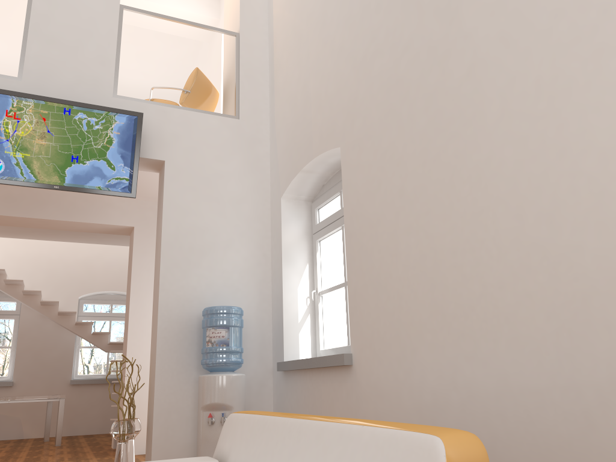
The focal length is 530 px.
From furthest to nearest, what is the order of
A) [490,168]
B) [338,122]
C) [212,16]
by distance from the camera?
[212,16] > [338,122] > [490,168]

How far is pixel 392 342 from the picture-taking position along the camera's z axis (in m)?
3.37

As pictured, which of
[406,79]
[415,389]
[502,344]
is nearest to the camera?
[502,344]

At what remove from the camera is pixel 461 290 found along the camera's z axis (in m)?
2.83

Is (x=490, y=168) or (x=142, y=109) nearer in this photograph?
(x=490, y=168)

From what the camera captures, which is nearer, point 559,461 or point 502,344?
point 559,461

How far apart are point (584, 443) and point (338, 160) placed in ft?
10.4

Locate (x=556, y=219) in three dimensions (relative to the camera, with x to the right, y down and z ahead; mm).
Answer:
(1075, -48, 2306)

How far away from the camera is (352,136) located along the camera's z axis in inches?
162

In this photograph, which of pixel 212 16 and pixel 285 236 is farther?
pixel 212 16

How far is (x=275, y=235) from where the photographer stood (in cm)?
549

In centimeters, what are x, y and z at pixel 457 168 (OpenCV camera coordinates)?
(82, -35, 294)

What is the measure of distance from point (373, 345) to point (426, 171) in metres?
1.22

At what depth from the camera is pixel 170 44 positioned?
574 centimetres

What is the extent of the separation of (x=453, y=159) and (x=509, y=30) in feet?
2.32

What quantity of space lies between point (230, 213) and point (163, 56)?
1.84m

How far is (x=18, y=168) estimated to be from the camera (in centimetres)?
467

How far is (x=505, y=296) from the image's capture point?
2.54 meters

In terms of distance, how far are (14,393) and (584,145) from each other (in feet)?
34.4

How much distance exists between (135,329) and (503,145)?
5828 millimetres

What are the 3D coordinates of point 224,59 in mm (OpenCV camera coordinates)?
(-932, -1914, 5968)

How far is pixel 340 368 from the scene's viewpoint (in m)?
3.97

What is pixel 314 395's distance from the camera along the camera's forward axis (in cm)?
432
